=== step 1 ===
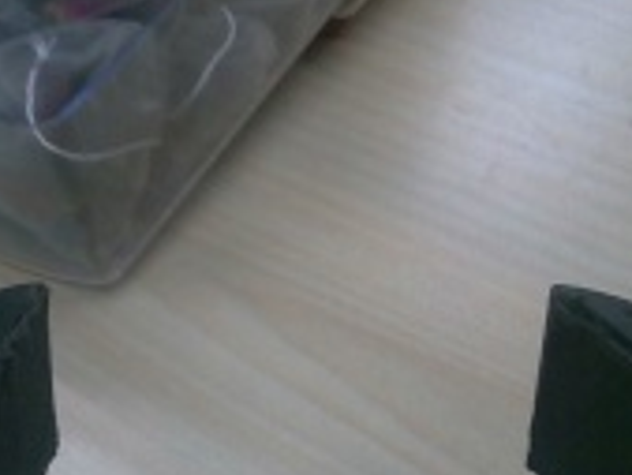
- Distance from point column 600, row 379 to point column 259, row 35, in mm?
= 133
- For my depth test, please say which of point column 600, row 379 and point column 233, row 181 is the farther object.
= point column 233, row 181
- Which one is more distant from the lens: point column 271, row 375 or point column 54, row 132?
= point column 271, row 375
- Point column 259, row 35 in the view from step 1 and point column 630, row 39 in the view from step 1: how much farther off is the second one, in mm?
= 84
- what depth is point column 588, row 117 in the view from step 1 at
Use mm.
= 252
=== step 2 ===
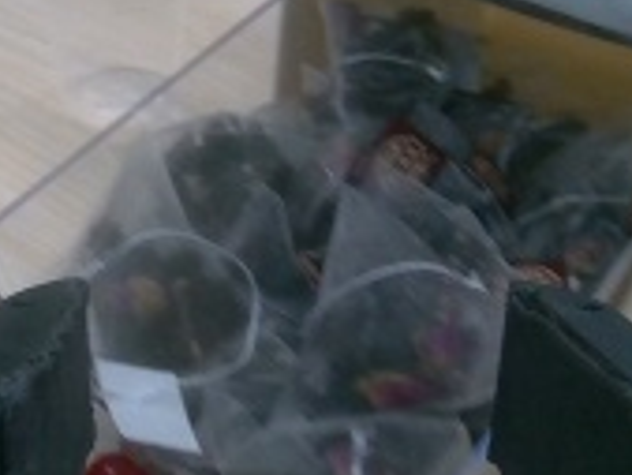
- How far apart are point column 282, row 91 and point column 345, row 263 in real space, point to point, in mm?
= 95
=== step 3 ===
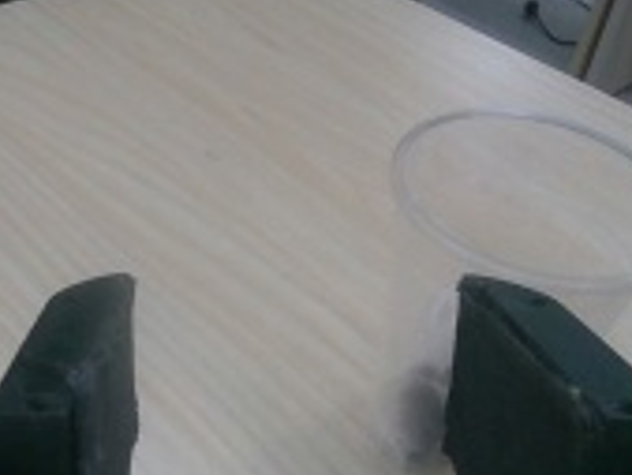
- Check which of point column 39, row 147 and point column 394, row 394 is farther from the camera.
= point column 39, row 147
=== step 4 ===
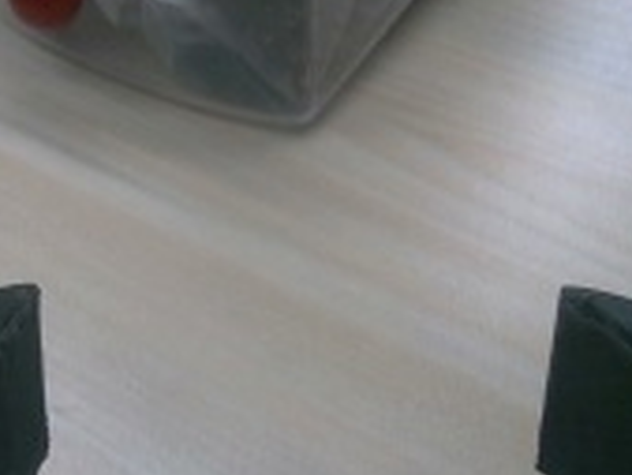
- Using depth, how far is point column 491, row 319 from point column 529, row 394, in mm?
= 18
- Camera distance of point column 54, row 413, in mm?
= 143
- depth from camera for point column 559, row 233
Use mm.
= 187
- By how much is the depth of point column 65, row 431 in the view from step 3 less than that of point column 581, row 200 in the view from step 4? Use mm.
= 127
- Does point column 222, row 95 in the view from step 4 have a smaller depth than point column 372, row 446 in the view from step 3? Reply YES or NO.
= YES
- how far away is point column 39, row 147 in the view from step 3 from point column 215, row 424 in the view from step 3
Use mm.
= 168
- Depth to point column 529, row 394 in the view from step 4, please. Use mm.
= 156
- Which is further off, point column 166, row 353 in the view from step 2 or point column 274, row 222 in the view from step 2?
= point column 274, row 222 in the view from step 2
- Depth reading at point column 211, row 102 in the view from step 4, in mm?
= 201
